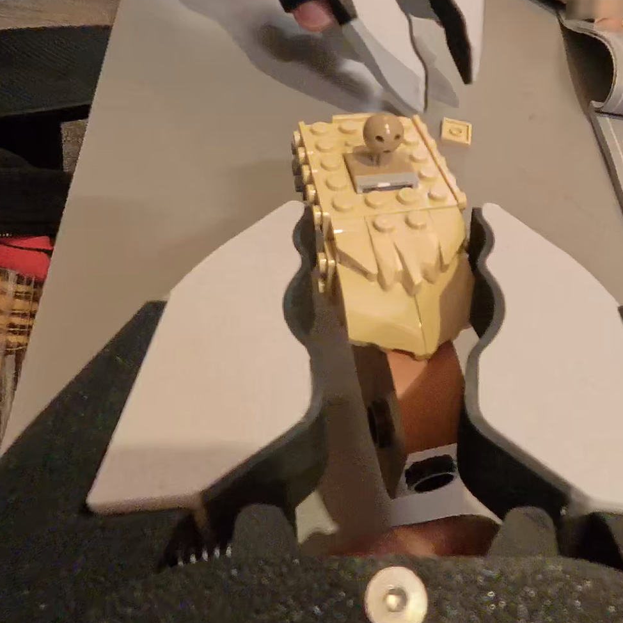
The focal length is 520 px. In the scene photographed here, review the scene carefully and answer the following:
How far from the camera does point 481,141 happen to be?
252mm

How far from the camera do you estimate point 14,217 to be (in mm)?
247

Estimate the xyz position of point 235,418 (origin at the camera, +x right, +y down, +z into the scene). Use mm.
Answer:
(-10, 14, 77)

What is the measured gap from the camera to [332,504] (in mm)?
167

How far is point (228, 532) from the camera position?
0.072 metres

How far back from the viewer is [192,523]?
0.226ft

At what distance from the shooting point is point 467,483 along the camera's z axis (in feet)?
0.259

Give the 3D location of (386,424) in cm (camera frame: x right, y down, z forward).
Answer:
(1.9, 2.7, 12.9)

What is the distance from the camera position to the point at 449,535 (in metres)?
0.151

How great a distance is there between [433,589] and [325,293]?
0.287ft

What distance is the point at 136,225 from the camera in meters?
0.213

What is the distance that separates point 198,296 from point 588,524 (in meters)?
0.071

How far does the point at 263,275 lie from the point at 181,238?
0.391 feet

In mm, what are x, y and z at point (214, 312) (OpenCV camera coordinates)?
(-16, -1, 94)

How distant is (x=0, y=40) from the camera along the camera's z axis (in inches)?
15.49
